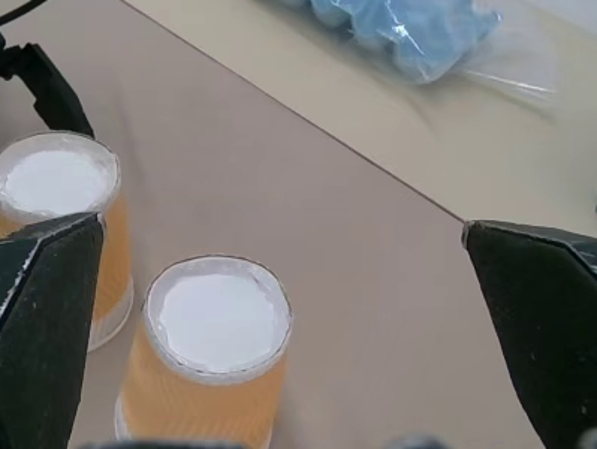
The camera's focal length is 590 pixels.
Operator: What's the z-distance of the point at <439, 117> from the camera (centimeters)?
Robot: 47.5 centimeters
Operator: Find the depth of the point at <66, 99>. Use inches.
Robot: 12.1 inches
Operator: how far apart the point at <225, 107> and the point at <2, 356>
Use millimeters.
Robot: 376 millimeters
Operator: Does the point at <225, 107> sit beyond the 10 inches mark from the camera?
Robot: yes
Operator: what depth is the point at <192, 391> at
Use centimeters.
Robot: 19.9 centimeters
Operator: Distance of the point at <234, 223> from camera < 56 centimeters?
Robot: yes
